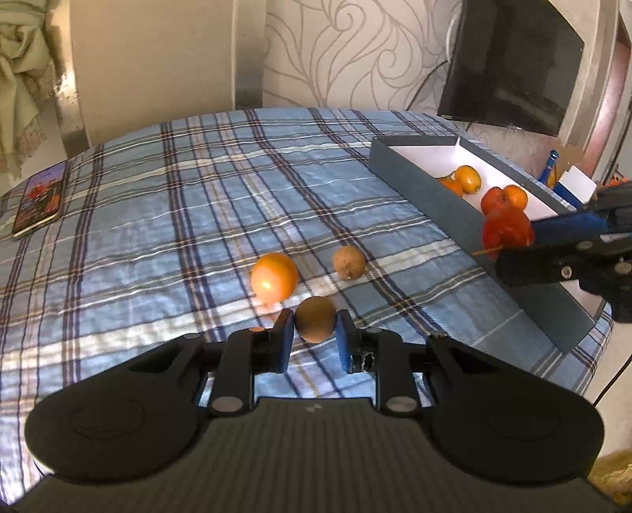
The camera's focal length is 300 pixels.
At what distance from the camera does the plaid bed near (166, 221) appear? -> 0.241 m
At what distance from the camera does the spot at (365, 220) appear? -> 0.266 m
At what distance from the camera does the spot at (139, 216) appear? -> 0.243 m
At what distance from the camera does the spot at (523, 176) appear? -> 0.304 m
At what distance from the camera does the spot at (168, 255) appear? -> 0.212 m
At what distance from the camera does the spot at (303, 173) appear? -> 0.321 m
